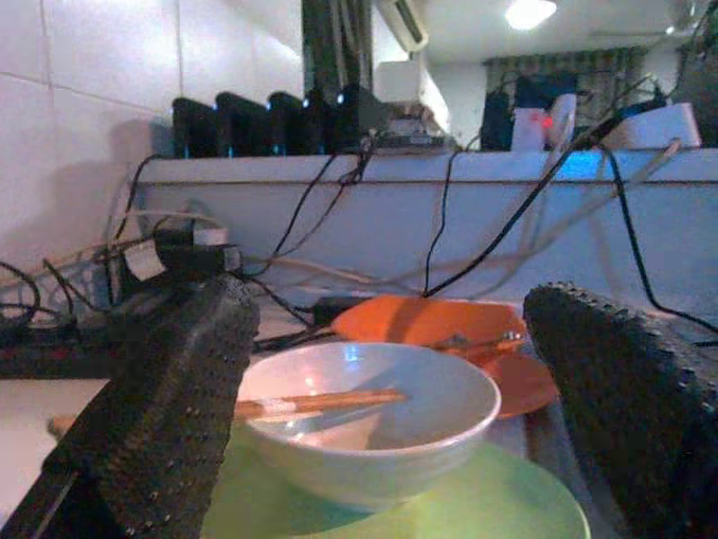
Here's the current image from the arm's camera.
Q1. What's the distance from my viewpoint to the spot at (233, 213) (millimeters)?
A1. 734 millimeters.

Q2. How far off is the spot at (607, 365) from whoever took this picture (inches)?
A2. 2.9 inches.

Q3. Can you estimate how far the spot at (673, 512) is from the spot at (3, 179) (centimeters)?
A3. 73.8 centimeters.

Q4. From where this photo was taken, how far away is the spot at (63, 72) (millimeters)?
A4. 650 millimeters.

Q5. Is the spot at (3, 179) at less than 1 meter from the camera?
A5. Yes.

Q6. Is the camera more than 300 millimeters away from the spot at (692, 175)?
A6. Yes.

